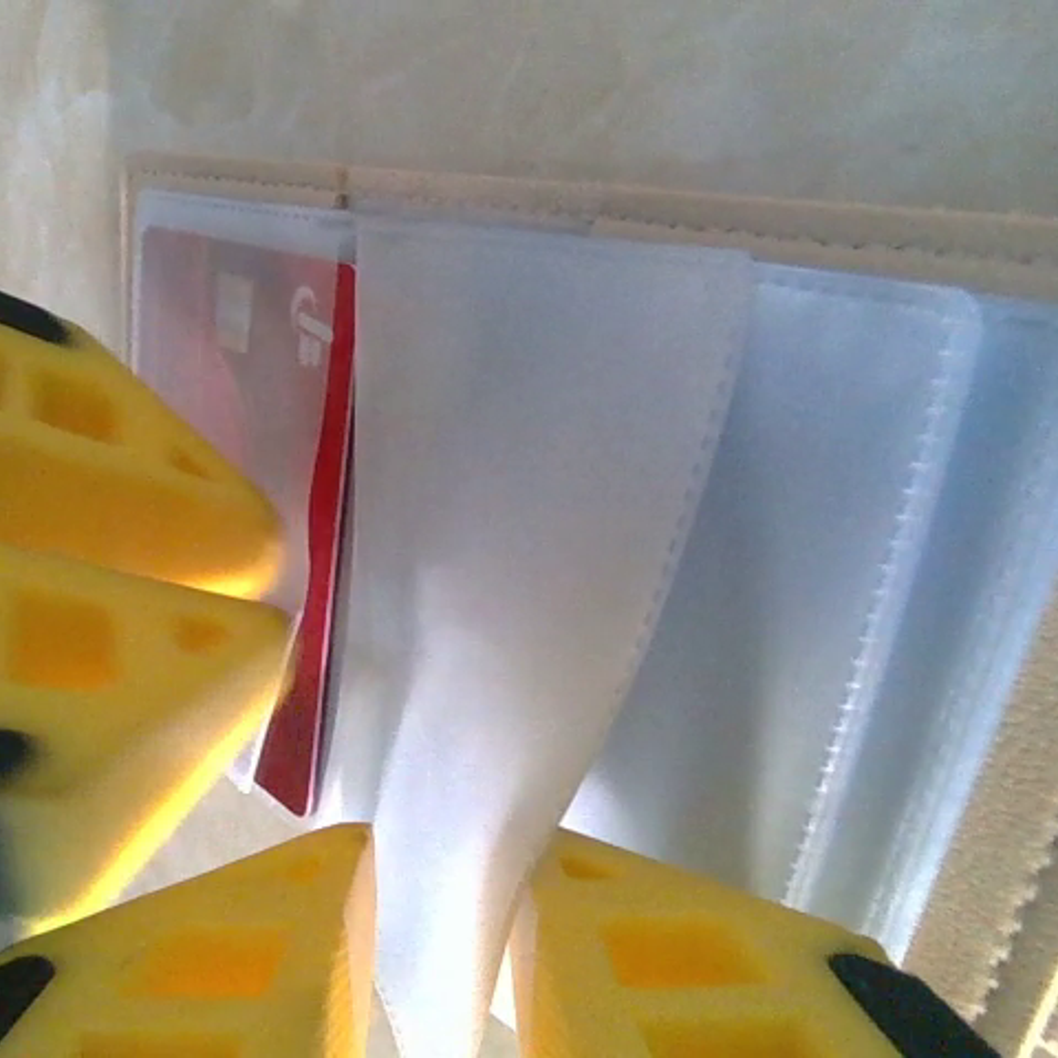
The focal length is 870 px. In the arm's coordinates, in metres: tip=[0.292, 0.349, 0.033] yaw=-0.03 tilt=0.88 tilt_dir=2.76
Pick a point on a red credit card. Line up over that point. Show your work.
Red credit card: pixel (243, 325)
Going straight down, the gripper lands at: (492, 841)
Error right in the image ≈ -0.051 m
Error up in the image ≈ 0.060 m
Image right, in the arm's axes = (cos(yaw), sin(yaw)) = (cos(-0.03), sin(-0.03)) = (1.000, -0.030)
Image up, in the arm's axes = (-sin(yaw), cos(yaw)) = (0.030, 1.000)
Move = error right * image right + error up * image up = -0.051 * (1.000, -0.030) + 0.060 * (0.030, 1.000) = (-0.049, 0.062) m
New position = tip + move = (0.292, 0.349) + (-0.049, 0.062) = (0.243, 0.411) m
Length of the move = sqrt((-0.049)^2 + 0.062^2) = 0.079 m
Already lined up (within 0.02 m)? 0.079 >= 0.02, so no
